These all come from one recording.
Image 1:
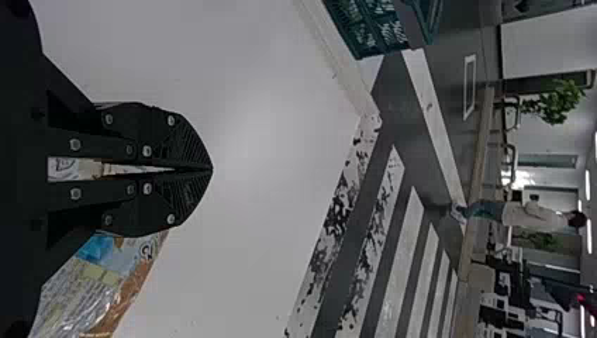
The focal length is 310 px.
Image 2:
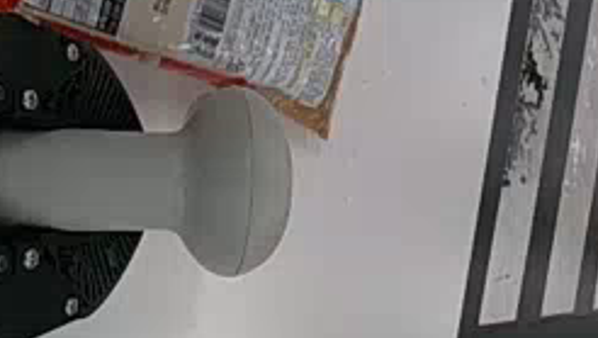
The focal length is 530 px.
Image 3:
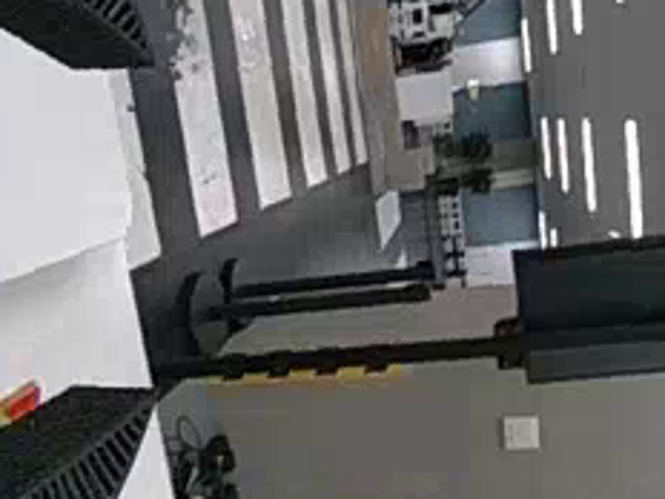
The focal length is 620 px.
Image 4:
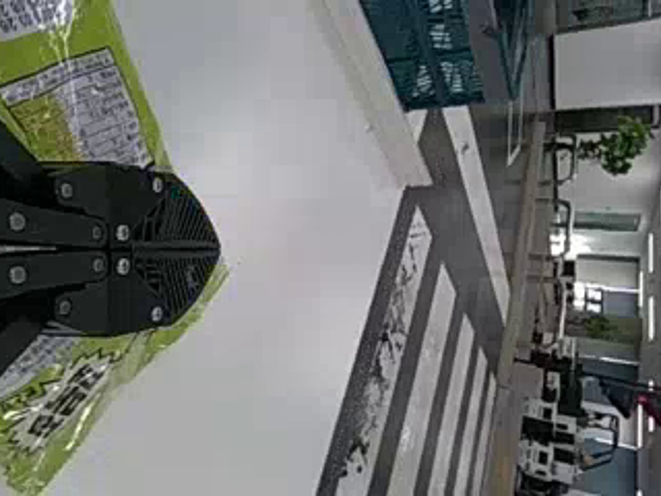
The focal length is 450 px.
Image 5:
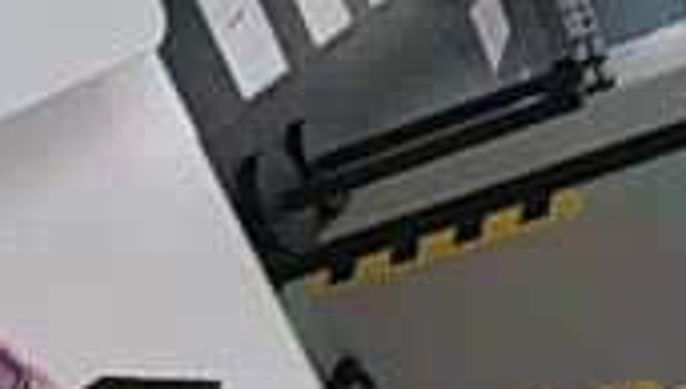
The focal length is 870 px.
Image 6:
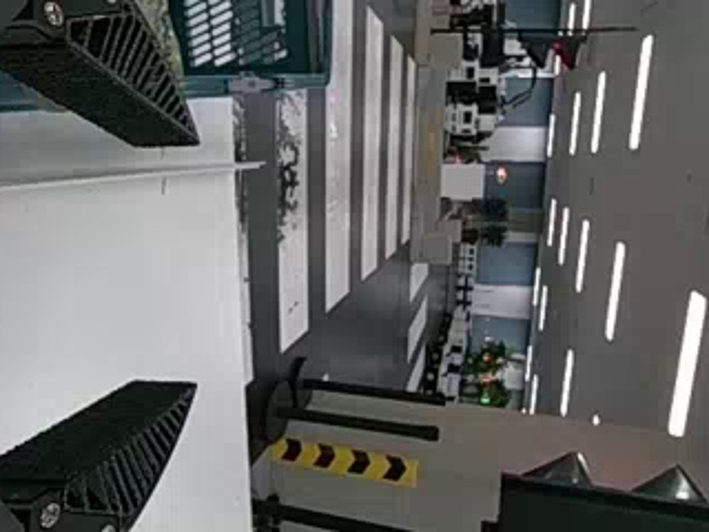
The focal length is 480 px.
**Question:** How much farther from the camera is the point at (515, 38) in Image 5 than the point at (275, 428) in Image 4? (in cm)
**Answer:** 816.2cm

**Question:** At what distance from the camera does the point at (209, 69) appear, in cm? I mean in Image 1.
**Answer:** ~38.4cm

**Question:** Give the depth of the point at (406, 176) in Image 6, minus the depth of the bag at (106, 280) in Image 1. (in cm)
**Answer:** 571.0cm

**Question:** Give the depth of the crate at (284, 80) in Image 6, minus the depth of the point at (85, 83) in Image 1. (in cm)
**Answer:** 10.2cm

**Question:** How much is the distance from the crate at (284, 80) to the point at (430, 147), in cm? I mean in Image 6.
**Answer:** ~702.3cm

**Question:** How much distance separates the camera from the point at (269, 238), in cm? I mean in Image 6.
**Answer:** ~241.4cm

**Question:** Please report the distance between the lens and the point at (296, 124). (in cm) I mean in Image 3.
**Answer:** ~394.5cm

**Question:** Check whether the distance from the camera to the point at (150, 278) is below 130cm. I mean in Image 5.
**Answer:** yes

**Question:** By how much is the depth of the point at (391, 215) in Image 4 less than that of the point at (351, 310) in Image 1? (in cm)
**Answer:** 168.6cm

